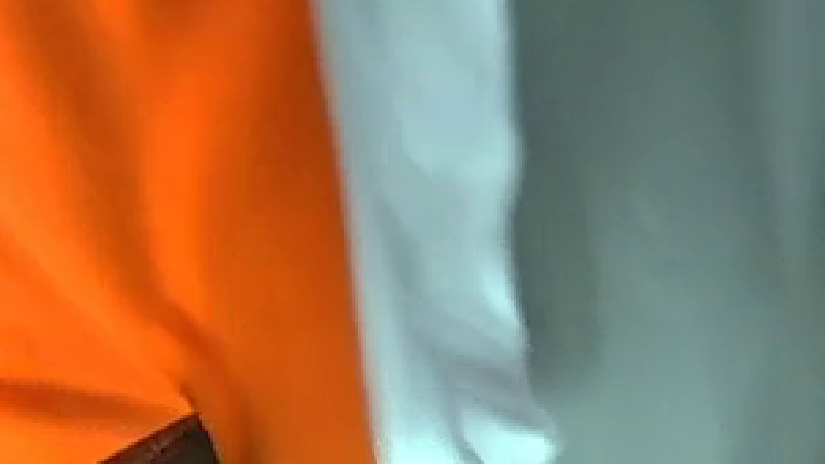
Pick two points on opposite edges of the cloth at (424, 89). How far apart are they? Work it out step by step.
Actual size ≈ 2.6 cm
Edges: (331, 98), (510, 81)
Apparent size = sqrt((510 - 331)^2 + (98 - 81)^2) = 180 px
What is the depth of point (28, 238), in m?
0.157
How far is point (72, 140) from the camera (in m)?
0.150
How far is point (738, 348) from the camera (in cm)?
17.3
